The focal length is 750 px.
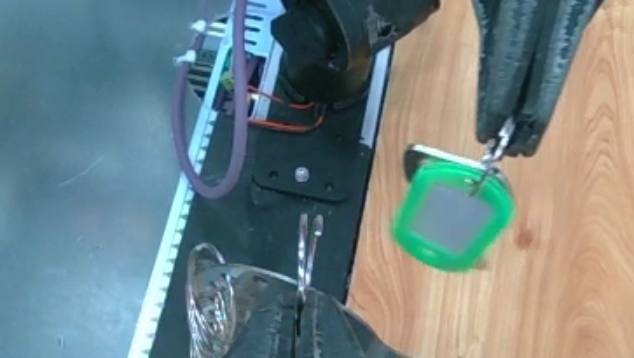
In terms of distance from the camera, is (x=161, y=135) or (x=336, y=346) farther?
(x=161, y=135)

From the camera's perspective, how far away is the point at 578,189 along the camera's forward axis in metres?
0.55

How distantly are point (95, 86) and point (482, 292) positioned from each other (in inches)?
12.57

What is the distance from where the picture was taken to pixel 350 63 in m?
0.46

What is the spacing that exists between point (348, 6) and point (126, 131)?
7.95 inches

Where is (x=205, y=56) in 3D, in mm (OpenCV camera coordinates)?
(-85, -92, 575)

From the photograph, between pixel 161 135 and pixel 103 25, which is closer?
pixel 161 135

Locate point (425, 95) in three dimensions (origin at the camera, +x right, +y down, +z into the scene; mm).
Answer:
(82, -63, 579)

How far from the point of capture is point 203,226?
0.52 metres

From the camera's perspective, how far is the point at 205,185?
479 millimetres

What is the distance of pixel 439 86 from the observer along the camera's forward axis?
23.00 inches

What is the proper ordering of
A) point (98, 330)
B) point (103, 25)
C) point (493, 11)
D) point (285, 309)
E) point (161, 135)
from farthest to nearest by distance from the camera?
1. point (103, 25)
2. point (161, 135)
3. point (98, 330)
4. point (493, 11)
5. point (285, 309)

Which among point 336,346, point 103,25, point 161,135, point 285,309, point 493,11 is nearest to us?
point 336,346

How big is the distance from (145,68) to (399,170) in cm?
20.5

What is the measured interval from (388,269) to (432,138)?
0.11 metres

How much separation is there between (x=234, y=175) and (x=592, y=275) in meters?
0.26

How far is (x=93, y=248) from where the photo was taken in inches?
19.88

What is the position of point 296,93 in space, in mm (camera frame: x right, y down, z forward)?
(-16, -62, 552)

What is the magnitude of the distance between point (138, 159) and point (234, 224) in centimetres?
8.6

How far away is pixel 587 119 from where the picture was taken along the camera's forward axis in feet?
1.90

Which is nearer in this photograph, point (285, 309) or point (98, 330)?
point (285, 309)

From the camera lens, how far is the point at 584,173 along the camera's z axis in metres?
0.56

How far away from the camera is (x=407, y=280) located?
0.52 metres
